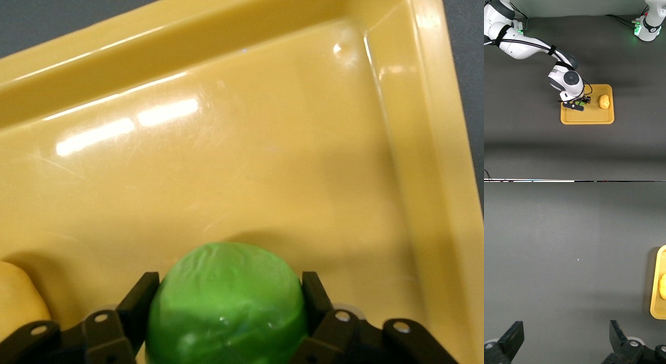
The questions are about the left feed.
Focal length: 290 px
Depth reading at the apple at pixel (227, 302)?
4.3 inches.

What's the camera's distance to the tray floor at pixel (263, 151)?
6.7 inches.

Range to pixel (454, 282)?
5.9 inches.

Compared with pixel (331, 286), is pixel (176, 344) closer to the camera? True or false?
True.

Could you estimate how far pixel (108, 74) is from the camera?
6.4 inches.

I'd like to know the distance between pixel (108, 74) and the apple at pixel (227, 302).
5.4 inches.

